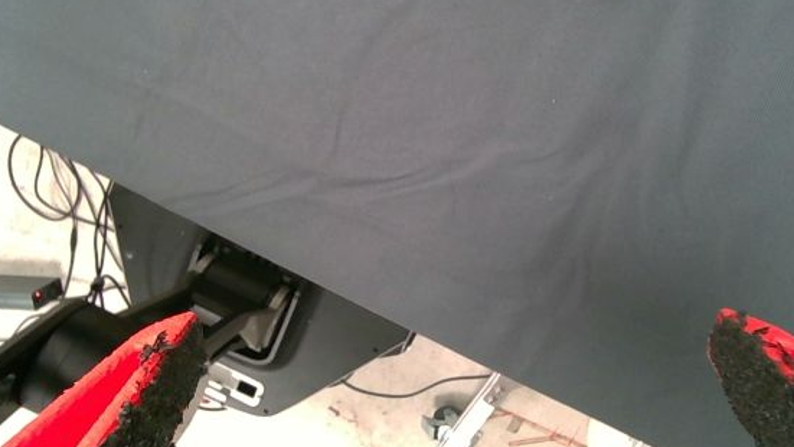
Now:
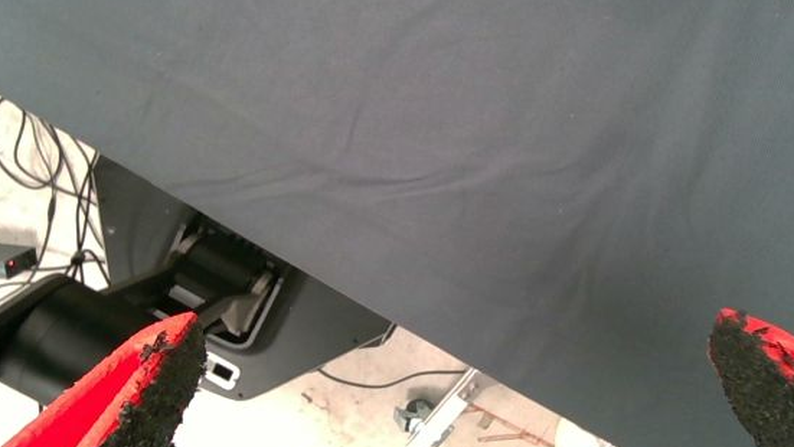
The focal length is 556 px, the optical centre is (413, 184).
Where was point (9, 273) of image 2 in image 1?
[36, 304]
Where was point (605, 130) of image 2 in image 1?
[589, 113]
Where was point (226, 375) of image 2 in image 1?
[251, 392]
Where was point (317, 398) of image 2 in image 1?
[345, 411]
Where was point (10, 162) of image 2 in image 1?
[32, 196]
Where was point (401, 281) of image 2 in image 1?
[398, 280]
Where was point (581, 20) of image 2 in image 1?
[555, 5]
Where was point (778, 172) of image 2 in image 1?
[769, 142]
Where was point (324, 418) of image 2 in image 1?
[353, 431]
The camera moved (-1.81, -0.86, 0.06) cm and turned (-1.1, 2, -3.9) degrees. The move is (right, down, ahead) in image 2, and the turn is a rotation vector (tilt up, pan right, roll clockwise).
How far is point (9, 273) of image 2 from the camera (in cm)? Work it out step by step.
Match in image 1: (36, 304)
Lens distortion: small
Corrected for the turn = (36, 304) rotated by (1.1, -2, 3.9) degrees = (1, 269)
Disparity in x = 1 - 9 = -8 px, too small to triangulate
Depth ≈ 125.9 cm
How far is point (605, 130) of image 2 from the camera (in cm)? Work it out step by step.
Match in image 1: (589, 113)
Lens distortion: small
Corrected for the turn = (589, 113) rotated by (1.1, -2, 3.9) degrees = (573, 114)
Disparity in x = 573 - 605 = -32 px
Pixels from centre = 573 - 413 = 160 px
Depth = (focal length * move right - pixels from centre * move ahead) / disparity = (556 * (-1.81) - 160 * 0.06) / (-32) = (-1006.36 - 9.6) / (-32) = -1015.96 / (-32) = 31.7 cm
